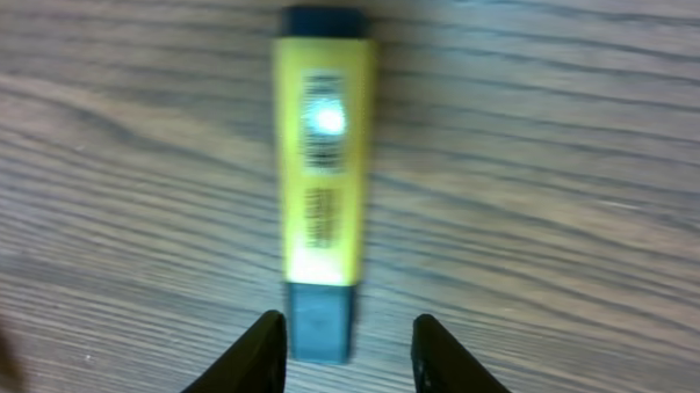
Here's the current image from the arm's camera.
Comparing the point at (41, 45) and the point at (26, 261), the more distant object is the point at (26, 261).
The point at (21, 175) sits 13.5 centimeters from the camera.
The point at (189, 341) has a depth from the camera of 15.7 centimeters.
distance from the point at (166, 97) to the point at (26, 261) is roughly 9.5 centimeters
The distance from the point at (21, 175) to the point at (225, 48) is 9.1 centimeters.
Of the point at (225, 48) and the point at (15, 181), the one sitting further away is the point at (15, 181).
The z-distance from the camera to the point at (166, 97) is 12.0 centimeters.
